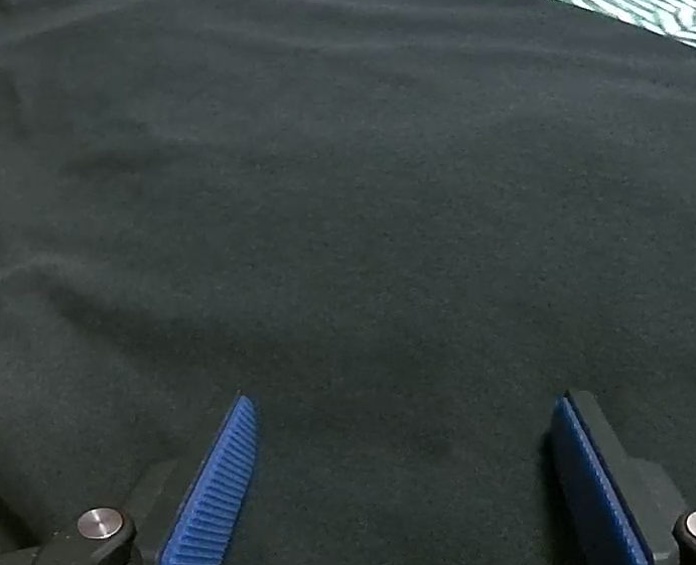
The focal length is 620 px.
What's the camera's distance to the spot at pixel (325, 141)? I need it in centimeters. 18.1 centimetres
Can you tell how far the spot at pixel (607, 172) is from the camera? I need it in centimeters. 15.7 centimetres
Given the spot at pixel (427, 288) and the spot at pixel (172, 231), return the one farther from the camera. the spot at pixel (172, 231)
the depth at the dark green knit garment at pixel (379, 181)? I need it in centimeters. 16.4 centimetres
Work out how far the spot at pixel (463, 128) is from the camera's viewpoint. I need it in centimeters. 17.9 centimetres
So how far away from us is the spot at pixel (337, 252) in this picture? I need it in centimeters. 15.0 centimetres
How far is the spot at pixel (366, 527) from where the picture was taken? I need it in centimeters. 10.7 centimetres
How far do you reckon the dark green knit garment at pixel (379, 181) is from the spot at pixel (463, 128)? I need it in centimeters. 3.5 centimetres
